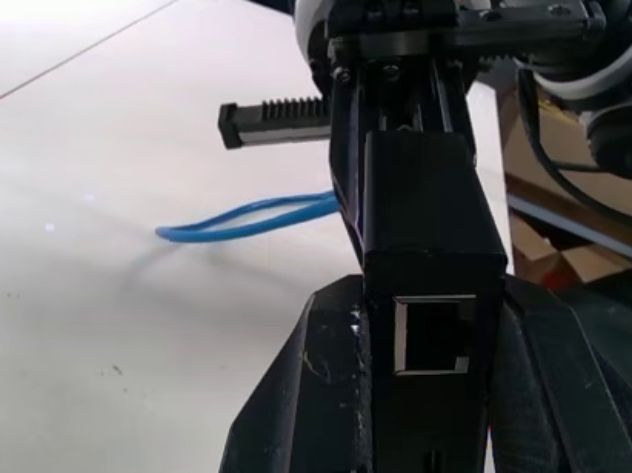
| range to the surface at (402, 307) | 8.6 centimeters |
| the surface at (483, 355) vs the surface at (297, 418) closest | The surface at (297, 418) |
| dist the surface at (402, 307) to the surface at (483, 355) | 1.4 centimeters |
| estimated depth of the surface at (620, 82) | 28.8 centimeters |
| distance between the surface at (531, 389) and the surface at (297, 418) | 2.7 centimeters |
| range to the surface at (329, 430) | 6.3 centimeters |
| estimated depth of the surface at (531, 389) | 6.7 centimeters |
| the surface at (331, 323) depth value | 7.8 centimeters |
